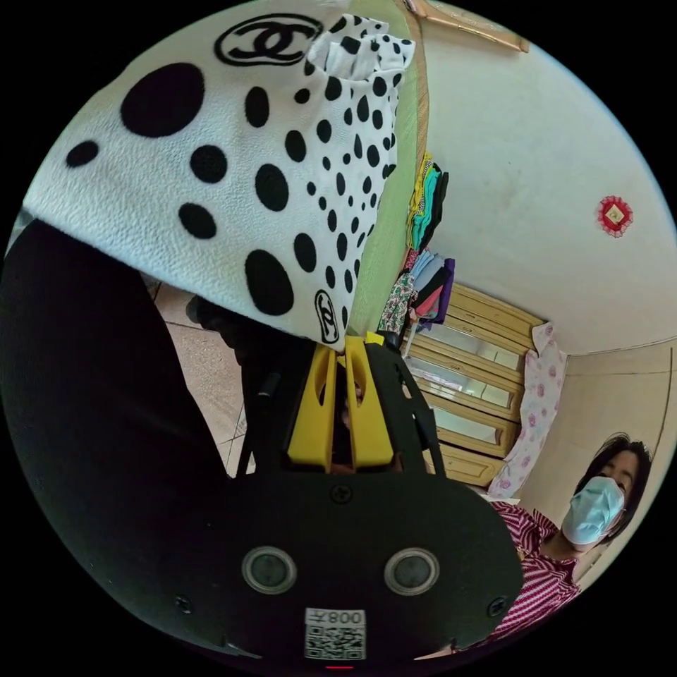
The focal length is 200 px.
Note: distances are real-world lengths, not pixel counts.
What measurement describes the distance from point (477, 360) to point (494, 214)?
4.786 ft

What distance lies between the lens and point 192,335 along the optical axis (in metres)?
0.65

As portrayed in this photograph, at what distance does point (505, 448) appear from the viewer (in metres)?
1.53

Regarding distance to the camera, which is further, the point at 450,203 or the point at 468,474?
the point at 468,474

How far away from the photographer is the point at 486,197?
833 mm

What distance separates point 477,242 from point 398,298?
906 mm

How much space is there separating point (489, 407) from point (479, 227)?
1775 mm

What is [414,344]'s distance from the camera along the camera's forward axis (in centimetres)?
200.2

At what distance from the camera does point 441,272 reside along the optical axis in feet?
4.86

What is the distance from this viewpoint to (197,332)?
0.67 metres

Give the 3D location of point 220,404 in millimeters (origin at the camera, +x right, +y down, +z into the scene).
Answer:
(-671, 330, 938)

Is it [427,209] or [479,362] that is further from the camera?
[479,362]

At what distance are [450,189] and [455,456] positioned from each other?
93.48 inches

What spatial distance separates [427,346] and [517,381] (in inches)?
46.79

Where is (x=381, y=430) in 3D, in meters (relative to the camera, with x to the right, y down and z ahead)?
(0.015, 0.033, 0.070)

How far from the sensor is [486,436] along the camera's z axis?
5.514 ft

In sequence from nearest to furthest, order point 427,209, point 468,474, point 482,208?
point 427,209
point 482,208
point 468,474

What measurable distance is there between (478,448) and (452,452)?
30.0 cm

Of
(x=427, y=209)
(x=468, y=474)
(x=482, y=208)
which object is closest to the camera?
(x=427, y=209)

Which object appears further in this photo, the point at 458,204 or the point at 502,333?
the point at 502,333

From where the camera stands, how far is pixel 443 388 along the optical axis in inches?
74.83

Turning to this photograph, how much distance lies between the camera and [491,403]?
5.706 feet

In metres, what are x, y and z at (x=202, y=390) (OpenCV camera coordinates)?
(-0.671, 0.219, 0.790)
